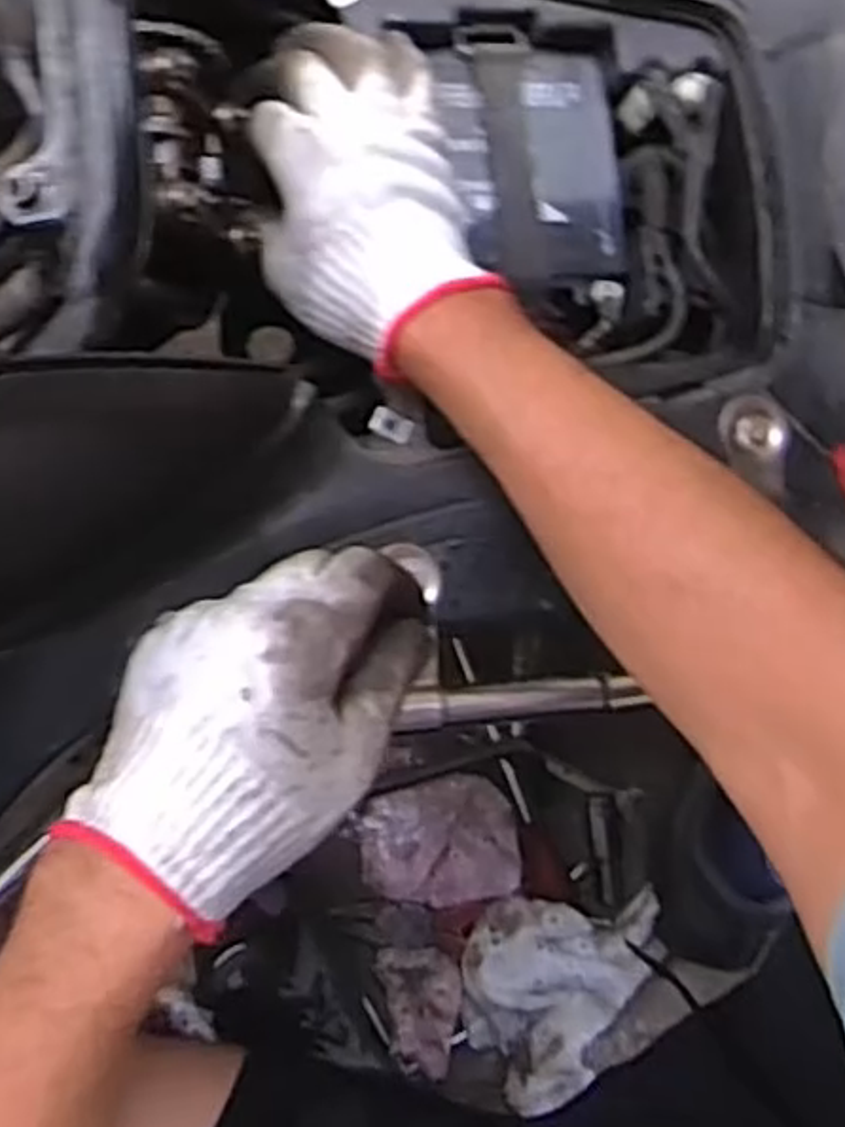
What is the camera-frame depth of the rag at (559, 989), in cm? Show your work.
Edges: (537, 898), (537, 1117)
Actual size parallel to the image plane ~ 14.6 cm
Size in the image = 1117 - 898 = 219 px
Focal length ~ 1150 px
Depth = focal length * actual size / size in the image = 1150 * 14.6 / 219 = 76.7 cm
